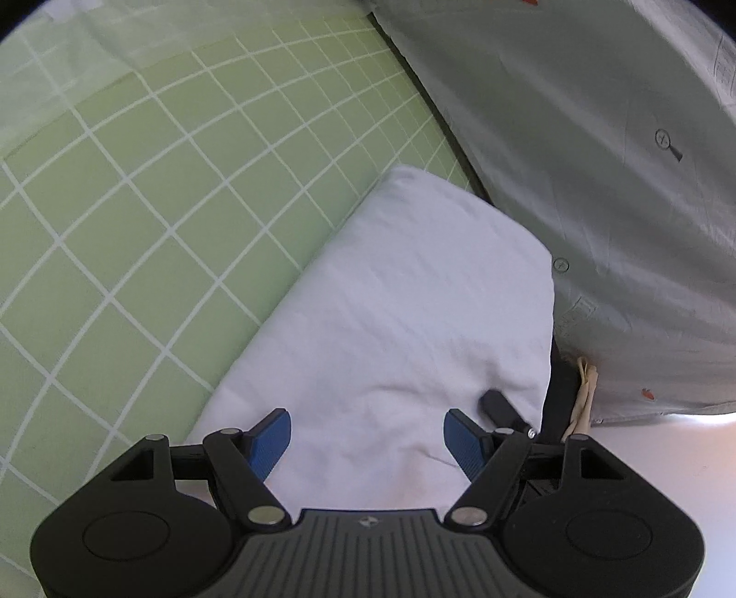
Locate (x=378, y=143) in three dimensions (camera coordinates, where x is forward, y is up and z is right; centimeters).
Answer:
(29.5, 17.8, 1.1)

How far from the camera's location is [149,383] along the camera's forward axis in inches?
5.46

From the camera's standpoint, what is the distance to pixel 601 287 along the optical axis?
0.484 metres

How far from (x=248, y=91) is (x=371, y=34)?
0.259 meters

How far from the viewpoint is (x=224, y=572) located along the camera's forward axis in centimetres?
4.2

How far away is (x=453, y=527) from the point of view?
5.6cm

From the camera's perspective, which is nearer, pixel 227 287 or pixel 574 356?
pixel 227 287

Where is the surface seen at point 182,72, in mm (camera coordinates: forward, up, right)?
(145, 159, -114)

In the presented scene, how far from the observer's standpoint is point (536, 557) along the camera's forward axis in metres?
0.044

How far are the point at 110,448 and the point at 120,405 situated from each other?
2.1cm

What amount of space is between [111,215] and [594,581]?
0.205m

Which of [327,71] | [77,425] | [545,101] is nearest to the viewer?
[77,425]

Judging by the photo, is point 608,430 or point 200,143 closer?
point 200,143

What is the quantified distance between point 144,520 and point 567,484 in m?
0.091

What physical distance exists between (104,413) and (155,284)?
0.067 meters

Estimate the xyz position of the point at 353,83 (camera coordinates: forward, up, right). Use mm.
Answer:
(275, 240, -13)

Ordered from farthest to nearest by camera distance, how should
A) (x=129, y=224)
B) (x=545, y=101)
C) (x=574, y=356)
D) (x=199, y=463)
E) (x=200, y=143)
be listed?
(x=574, y=356) → (x=545, y=101) → (x=200, y=143) → (x=129, y=224) → (x=199, y=463)

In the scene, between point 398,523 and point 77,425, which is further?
point 77,425

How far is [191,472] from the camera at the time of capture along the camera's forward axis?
0.083 m

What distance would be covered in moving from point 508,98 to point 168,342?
0.455 metres

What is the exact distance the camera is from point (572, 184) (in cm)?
39.9

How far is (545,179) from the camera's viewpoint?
1.365 feet

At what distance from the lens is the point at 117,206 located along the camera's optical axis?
0.414ft
